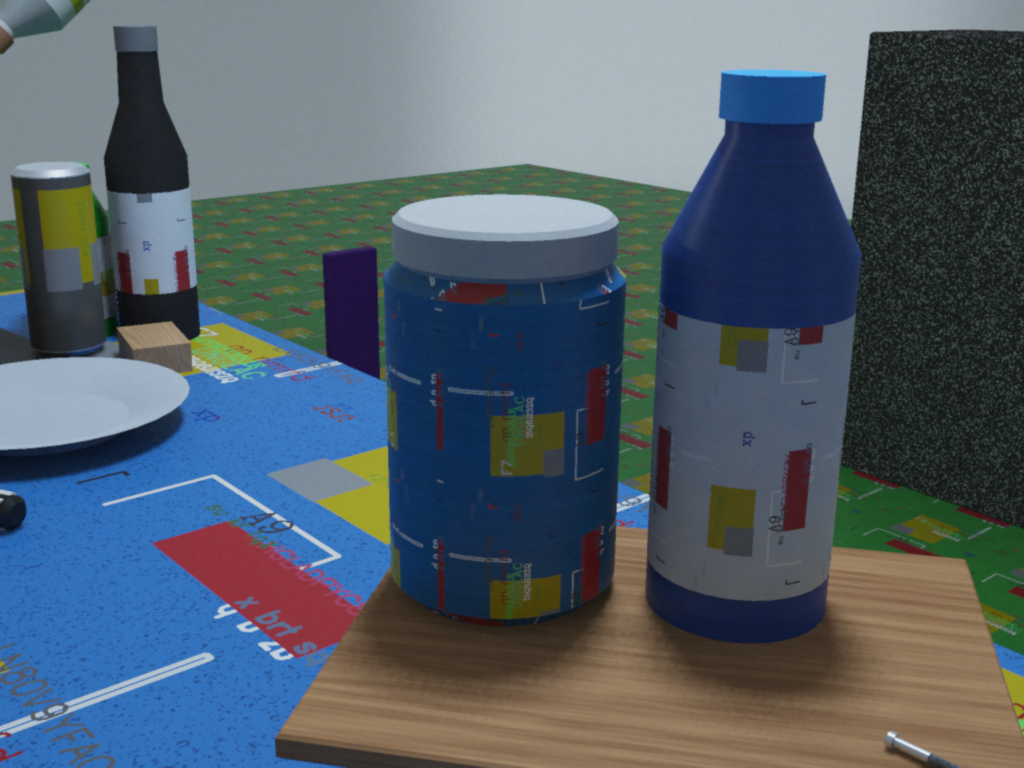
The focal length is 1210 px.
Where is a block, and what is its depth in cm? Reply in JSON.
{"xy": [156, 346], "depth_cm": 83.9}
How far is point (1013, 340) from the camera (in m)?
2.26
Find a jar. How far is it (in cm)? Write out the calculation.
Location: (503, 404)
Edges: (504, 195), (504, 625)
Size in the image = 625 - 195 = 430 px
Real size ~ 13.8 cm
Depth = focal length * real size / size in the image = 1210 * 13.8 / 430 = 38.8 cm
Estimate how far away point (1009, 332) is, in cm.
226.6
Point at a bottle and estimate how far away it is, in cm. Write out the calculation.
Location: (149, 195)
Edges: (135, 25), (158, 322)
Size in the image = sqrt((158 - 135)**2 + (322 - 25)**2) = 298 px
Real size ~ 21.4 cm
Depth = focal length * real size / size in the image = 1210 * 21.4 / 298 = 86.9 cm
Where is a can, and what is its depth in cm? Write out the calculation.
Location: (59, 257)
Edges: (21, 263), (97, 254)
Size in the image = sqrt((97 - 21)**2 + (263 - 254)**2) = 77 px
Real size ~ 5.2 cm
Depth = focal length * real size / size in the image = 1210 * 5.2 / 77 = 81.7 cm
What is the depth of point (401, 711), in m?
0.34
